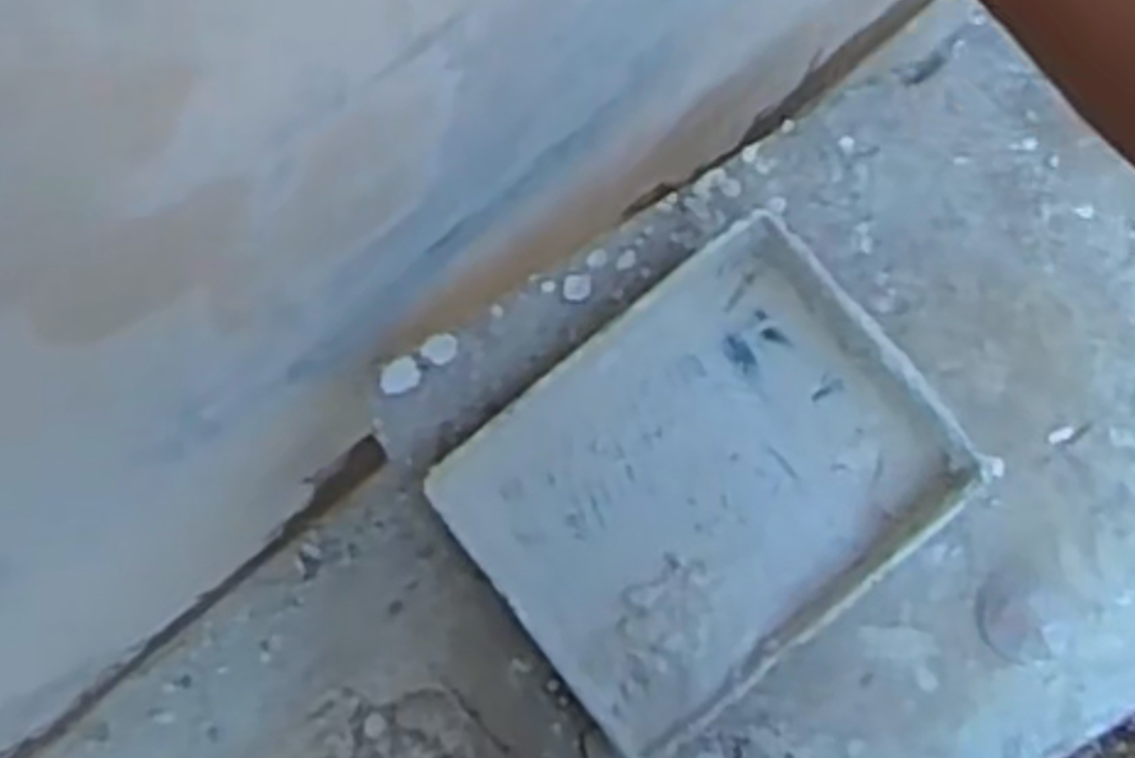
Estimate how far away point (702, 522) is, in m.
1.08
